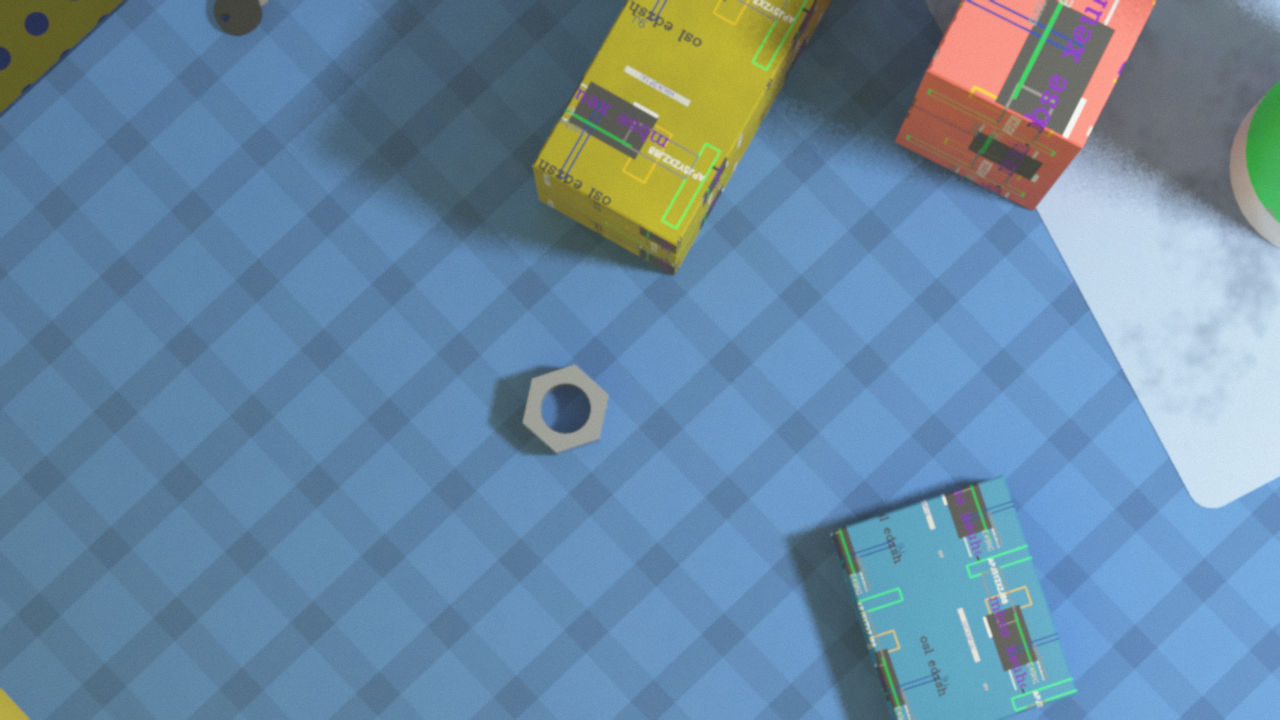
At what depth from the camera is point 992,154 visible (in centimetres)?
143.6

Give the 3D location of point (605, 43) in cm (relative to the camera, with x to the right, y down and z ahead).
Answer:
(-1.4, -12.4, 141.9)

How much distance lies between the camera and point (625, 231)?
1.454 m

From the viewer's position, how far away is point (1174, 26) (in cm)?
151.7

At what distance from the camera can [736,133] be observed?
1415 millimetres

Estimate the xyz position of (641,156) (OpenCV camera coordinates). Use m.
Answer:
(0.001, -0.080, 1.414)

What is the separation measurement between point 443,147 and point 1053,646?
1.071 ft

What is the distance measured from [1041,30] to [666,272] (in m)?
0.229

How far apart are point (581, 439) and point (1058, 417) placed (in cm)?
19.9

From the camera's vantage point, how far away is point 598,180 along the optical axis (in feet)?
4.637

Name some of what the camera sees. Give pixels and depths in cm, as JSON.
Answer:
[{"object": "nut", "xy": [552, 384], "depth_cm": 148.6}]

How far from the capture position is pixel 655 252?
57.72 inches

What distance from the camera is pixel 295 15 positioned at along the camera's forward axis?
4.981ft

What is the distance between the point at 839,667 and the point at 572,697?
111mm

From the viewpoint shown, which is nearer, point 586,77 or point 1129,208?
point 586,77

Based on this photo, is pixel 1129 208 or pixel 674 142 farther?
pixel 1129 208

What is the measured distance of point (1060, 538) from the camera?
1.497m
